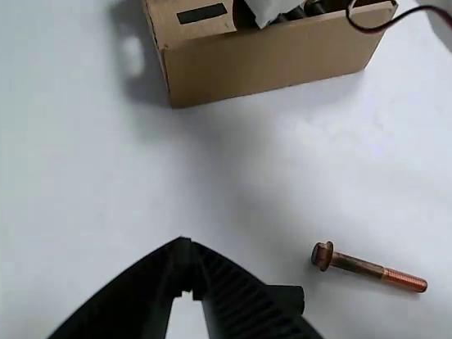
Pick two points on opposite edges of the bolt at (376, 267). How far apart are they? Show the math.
True size ≈ 7.3 cm
Endpoints: (312, 252), (423, 279)
Apparent size = √((423 - 312)² + (279 - 252)²) = 114 px
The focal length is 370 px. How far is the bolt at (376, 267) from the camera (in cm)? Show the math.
Distance = focal length · true size / apparent size = 370 · 7.3 / 114 = 23.7 cm
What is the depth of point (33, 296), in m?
0.248
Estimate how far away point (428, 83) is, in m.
0.336
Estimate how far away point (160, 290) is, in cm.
10.6
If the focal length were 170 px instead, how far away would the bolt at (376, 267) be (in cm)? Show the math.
Distance = focal length · true size / apparent size = 170 · 7.3 / 114 = 10.9 cm
